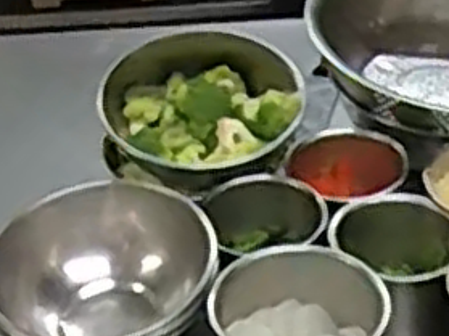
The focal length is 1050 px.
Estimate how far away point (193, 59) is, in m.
0.888
